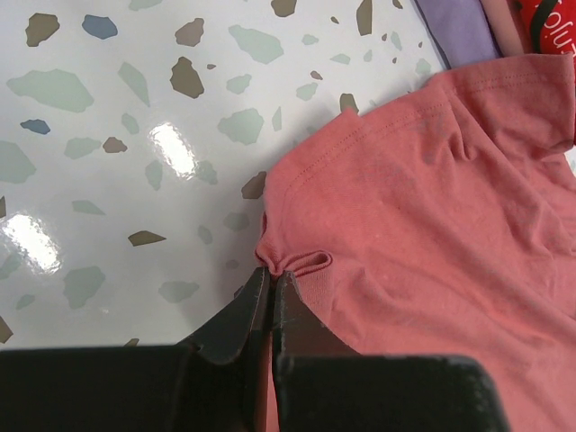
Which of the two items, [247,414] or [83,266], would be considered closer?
[247,414]

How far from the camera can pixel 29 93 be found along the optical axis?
0.552 feet

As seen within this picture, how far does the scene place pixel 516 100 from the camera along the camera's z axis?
253mm

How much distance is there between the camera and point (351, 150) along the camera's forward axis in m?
0.226

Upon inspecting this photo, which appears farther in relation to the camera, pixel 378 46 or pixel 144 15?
pixel 378 46

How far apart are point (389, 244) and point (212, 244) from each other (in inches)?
4.82

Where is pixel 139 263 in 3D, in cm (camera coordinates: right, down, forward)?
(-8.3, 2.4, 18.8)

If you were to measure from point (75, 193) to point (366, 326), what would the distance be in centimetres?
19.3

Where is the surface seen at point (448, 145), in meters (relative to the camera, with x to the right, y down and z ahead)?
(0.114, -0.054, 0.257)

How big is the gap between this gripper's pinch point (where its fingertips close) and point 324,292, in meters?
0.060

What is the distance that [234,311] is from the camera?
0.096 m

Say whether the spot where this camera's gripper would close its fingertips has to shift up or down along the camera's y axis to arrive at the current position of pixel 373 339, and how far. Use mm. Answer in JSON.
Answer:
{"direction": "down", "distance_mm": 59}

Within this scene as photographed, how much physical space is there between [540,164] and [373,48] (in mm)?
176

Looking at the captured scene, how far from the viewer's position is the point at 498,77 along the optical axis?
251 mm

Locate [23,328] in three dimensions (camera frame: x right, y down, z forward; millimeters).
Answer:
(-131, 53, 168)

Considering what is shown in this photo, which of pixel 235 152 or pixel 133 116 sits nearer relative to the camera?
pixel 133 116

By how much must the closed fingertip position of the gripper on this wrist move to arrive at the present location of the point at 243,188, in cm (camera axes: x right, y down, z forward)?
(-2.2, -4.3, 6.2)

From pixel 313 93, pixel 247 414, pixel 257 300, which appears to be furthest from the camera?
pixel 313 93

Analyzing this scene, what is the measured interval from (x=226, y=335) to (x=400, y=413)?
0.188ft

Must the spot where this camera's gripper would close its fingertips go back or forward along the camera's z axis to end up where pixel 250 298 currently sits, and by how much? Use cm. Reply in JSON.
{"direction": "back", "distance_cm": 4.1}

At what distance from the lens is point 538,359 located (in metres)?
0.303

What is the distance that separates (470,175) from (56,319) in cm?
28.8

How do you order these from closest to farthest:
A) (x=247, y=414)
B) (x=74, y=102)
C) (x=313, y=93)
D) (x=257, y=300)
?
(x=247, y=414) → (x=257, y=300) → (x=74, y=102) → (x=313, y=93)

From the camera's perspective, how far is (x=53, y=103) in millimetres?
172

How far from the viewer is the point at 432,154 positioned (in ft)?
0.837

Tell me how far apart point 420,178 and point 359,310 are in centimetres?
10.4

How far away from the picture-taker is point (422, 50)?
0.264 metres
